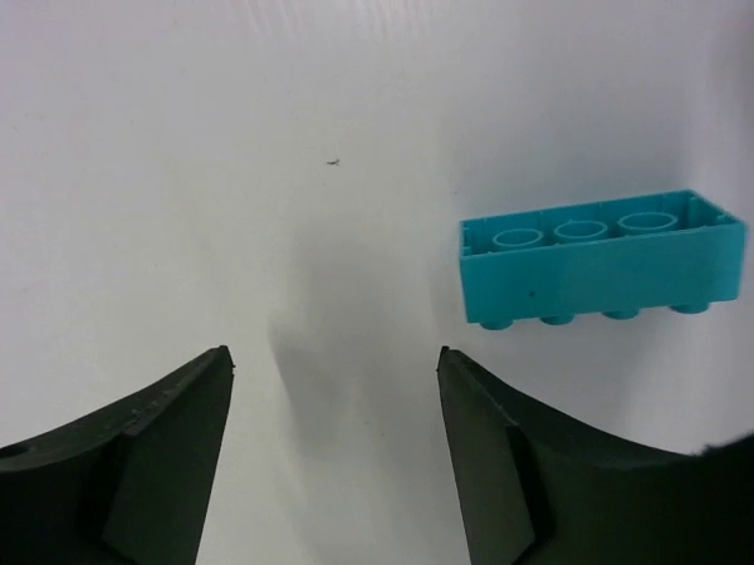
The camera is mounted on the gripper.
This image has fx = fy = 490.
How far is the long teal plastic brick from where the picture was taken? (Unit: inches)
The camera is 4.5 inches from the long teal plastic brick.
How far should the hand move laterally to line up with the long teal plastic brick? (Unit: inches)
For the long teal plastic brick: 2.7 inches to the right.
